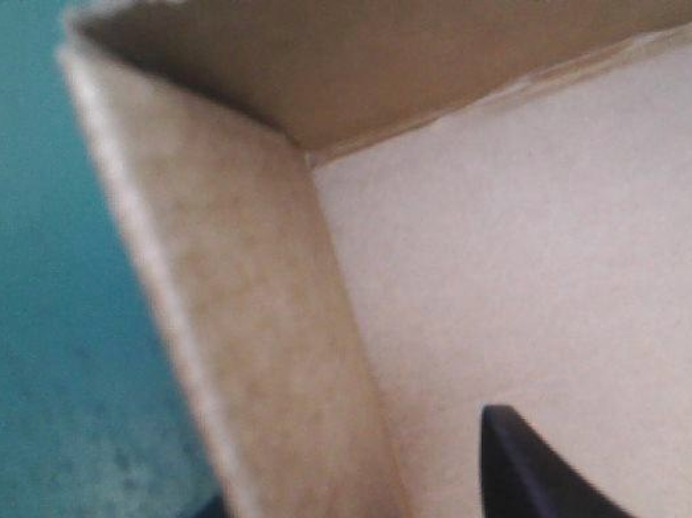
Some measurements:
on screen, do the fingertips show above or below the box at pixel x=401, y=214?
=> Below.
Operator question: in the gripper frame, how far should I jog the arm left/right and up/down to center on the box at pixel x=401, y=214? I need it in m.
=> 0.001m right / 0.031m up.
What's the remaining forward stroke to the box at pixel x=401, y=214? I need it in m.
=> 0.056m forward.
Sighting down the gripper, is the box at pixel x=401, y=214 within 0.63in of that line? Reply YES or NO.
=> NO
